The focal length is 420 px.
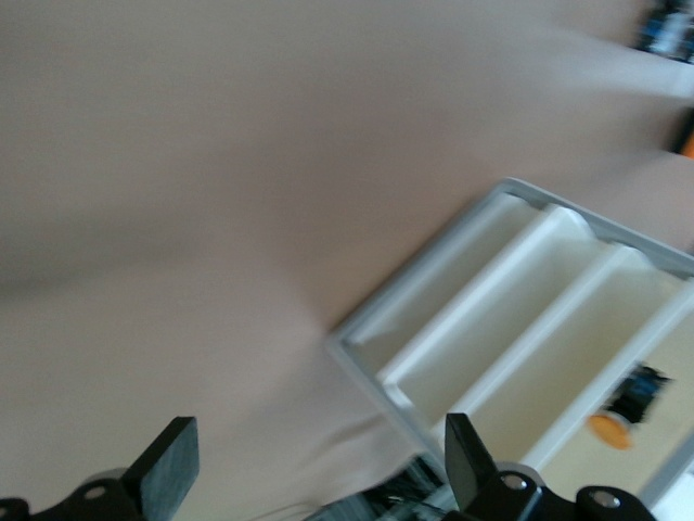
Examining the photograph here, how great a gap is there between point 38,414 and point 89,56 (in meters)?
0.256

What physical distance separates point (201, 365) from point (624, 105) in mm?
619

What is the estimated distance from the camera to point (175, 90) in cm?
24.6

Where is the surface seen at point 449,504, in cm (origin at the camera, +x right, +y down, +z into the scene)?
(18.2, 43.8, 76.4)

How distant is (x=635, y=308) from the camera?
0.370m

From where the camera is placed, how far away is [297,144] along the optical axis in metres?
0.313

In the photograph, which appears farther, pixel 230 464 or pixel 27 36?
pixel 230 464

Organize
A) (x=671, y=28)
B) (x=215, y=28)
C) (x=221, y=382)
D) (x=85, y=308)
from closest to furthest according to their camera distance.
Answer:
(x=215, y=28), (x=85, y=308), (x=221, y=382), (x=671, y=28)

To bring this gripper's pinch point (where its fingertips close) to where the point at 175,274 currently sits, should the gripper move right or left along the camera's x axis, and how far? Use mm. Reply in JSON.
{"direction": "left", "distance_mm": 120}

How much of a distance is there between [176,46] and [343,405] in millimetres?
459

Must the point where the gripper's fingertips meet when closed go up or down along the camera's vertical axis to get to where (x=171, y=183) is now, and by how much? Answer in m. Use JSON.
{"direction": "up", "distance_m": 0.116}

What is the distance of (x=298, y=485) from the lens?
61.4 centimetres

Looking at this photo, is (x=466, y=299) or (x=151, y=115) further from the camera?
(x=466, y=299)

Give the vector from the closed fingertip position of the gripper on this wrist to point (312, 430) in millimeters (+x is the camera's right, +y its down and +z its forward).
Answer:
(-39, 154, 386)

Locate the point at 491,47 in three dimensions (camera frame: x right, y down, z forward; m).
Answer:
(0.126, -0.194, 0.371)

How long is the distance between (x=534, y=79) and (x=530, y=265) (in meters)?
0.191

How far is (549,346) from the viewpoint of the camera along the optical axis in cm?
37.4

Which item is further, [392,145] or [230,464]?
[230,464]

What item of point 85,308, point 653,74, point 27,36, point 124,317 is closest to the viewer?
point 27,36

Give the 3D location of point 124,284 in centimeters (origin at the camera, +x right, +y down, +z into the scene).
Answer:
(-15.9, 1.4, 29.3)

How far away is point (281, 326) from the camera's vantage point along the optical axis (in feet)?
1.344

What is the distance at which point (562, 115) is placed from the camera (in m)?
0.492

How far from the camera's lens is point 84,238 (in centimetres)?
26.1

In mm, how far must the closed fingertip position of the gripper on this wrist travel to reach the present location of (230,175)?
196

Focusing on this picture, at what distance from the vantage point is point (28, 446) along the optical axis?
0.318 metres

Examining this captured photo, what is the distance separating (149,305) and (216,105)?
0.507 ft

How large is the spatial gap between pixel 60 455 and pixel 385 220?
0.344 meters
